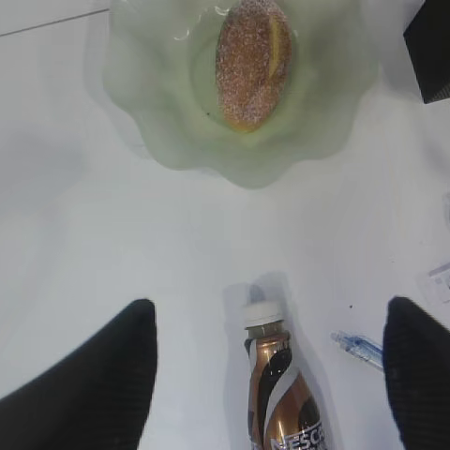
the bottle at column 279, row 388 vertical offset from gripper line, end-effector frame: 17.6 centimeters down
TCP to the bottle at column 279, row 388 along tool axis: 17.4 centimeters
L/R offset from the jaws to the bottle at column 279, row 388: 1.0 centimeters to the right
